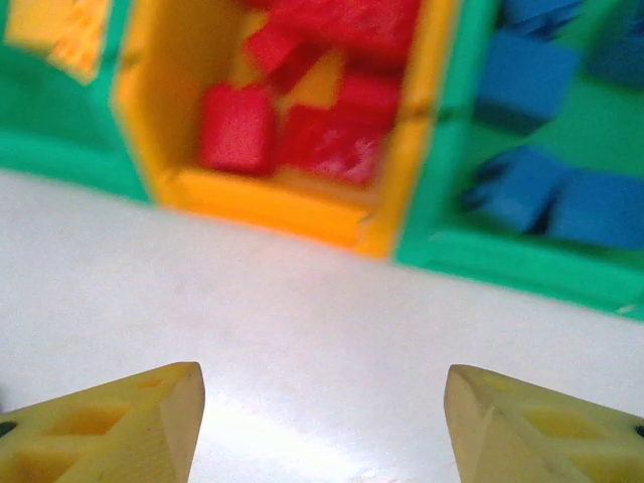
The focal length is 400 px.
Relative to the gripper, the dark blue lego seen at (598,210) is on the right.
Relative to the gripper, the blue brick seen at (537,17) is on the right.
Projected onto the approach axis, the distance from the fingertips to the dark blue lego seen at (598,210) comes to 3.5 inches.
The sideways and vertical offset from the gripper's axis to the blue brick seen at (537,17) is 3.7 inches right and 3.3 inches up.
